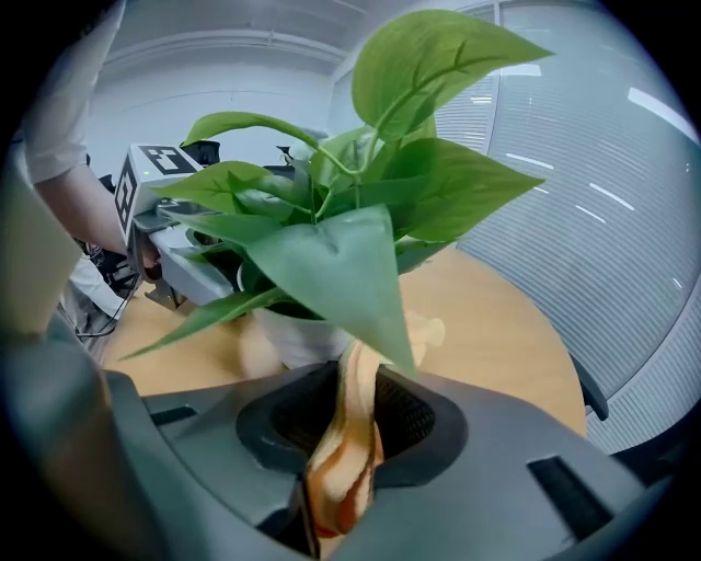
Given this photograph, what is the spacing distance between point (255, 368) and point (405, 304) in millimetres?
232

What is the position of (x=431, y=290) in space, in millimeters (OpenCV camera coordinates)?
(159, 23, 322)

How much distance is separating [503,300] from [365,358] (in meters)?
0.45

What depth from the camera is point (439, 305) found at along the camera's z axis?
28.1cm

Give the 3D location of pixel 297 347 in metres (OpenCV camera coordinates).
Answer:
(-0.042, 0.051, 0.116)

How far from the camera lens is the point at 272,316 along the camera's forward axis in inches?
3.49

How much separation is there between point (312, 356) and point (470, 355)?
0.21 meters

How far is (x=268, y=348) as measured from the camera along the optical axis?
0.16m

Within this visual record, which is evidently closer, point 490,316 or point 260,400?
point 260,400

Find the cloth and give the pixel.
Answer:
(342, 472)

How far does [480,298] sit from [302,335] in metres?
0.40

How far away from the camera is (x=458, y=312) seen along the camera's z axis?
0.27m

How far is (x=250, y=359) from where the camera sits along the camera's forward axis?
0.14 metres

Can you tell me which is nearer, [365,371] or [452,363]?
[365,371]

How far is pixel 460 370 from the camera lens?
16.8cm

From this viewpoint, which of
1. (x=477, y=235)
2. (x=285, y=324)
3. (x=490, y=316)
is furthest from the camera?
(x=477, y=235)

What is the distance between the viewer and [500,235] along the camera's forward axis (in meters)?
0.59

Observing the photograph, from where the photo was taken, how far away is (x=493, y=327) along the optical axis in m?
0.25
